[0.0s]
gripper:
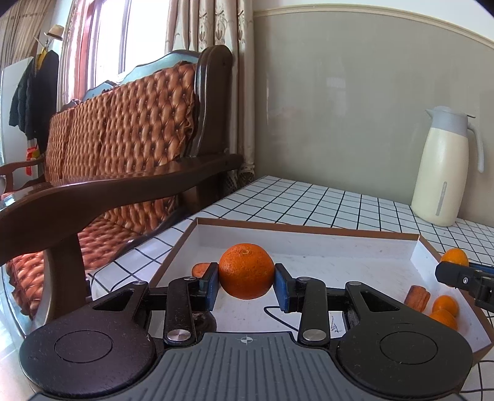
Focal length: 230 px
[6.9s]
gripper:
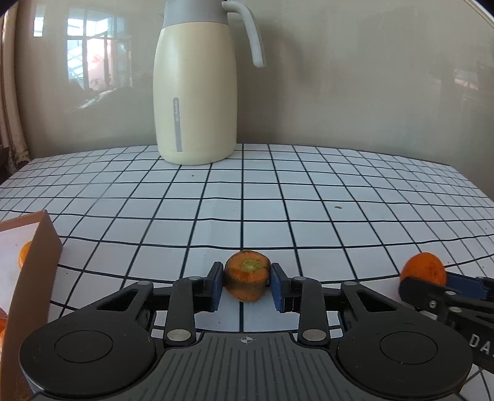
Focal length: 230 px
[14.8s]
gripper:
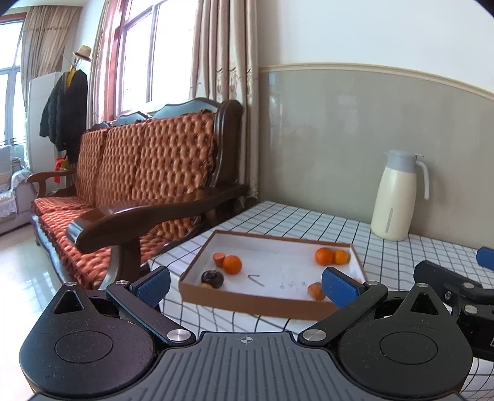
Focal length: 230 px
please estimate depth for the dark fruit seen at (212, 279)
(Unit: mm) 405
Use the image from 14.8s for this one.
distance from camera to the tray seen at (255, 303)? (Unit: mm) 351
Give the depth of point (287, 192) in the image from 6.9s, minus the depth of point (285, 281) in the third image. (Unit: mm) -163
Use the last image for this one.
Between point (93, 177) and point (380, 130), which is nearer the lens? point (380, 130)
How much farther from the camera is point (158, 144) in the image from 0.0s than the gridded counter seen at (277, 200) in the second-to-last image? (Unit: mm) 334
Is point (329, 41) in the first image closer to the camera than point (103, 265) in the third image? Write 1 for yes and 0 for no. 1
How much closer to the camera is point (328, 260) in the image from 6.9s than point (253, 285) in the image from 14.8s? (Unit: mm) 241
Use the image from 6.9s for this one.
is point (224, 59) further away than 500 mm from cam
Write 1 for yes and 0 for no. 0
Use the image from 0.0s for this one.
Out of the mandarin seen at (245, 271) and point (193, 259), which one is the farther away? point (193, 259)
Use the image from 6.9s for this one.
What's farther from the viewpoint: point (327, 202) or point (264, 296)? point (327, 202)
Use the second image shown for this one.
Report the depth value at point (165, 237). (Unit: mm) 207
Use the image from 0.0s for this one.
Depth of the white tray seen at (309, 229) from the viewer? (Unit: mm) 293
